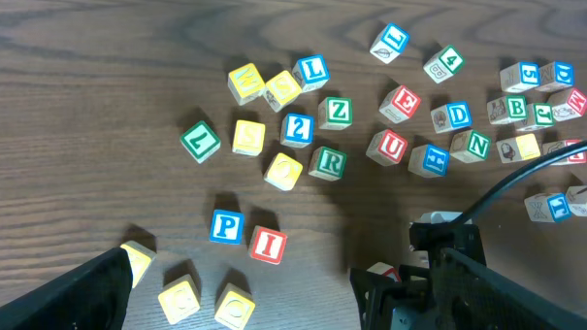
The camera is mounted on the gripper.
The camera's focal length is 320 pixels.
If a divider is placed between the cube at pixel x=443, y=66 and the blue block at pixel x=228, y=219, on which side of it in the image does the blue block at pixel x=228, y=219 end up, right or left?
Left.
In the camera image, with column numbers increasing rightward, does the blue block at pixel x=228, y=219 have a larger or smaller column number than the gripper?
Smaller.
Were this image turned on its side counterclockwise, would the yellow block at pixel x=178, y=299 be shown below or above the cube at pixel x=443, y=66?
Below.
